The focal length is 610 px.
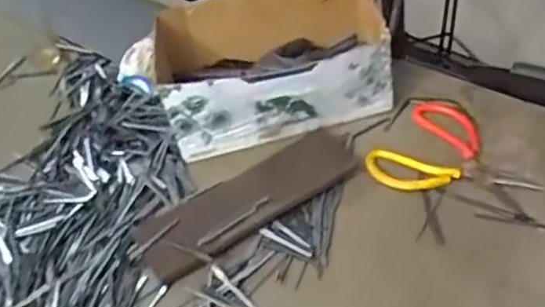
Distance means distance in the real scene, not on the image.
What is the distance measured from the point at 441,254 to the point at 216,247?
234 mm

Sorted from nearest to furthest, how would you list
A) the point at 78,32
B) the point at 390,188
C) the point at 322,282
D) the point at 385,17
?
the point at 322,282
the point at 390,188
the point at 385,17
the point at 78,32

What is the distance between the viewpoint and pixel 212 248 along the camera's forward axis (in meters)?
0.648

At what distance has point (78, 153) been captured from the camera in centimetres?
78.5

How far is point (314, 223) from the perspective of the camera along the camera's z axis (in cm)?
66.4

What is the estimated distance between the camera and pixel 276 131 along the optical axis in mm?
766

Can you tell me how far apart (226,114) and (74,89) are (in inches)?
11.38

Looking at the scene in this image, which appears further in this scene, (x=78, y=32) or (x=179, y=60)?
(x=78, y=32)

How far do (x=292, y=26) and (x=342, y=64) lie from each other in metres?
0.203

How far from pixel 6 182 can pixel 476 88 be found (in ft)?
2.002

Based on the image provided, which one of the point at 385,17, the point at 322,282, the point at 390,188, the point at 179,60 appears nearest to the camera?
the point at 322,282

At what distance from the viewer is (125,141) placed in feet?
2.604

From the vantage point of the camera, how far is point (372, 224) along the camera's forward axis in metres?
0.653

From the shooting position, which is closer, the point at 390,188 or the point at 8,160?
the point at 390,188

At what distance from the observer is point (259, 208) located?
26.46 inches

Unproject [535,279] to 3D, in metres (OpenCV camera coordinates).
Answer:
(0.255, 0.122, 0.588)

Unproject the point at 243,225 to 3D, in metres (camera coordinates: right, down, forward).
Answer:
(-0.032, 0.079, 0.669)

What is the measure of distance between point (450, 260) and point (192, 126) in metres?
0.332

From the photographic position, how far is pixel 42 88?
35.57 inches

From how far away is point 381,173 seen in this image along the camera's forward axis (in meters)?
0.699

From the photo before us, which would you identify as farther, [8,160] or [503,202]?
[8,160]

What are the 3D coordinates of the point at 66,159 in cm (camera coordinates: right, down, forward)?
(-26.1, 0.8, 78.1)
